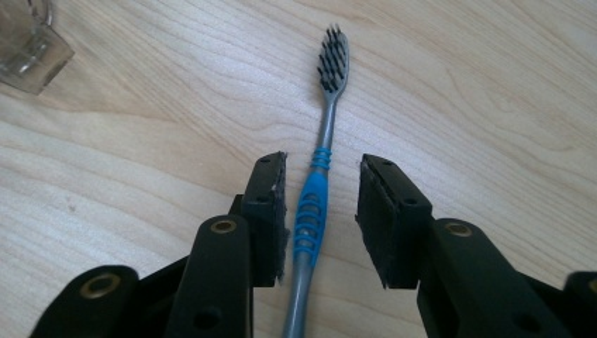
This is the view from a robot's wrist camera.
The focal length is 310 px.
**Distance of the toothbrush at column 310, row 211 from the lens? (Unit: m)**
0.127 metres

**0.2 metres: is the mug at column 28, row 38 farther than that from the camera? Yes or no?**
no

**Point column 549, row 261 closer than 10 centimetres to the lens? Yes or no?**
no

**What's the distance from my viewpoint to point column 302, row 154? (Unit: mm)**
142 millimetres

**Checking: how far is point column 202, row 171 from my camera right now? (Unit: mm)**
136 millimetres

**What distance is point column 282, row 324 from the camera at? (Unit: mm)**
130 millimetres

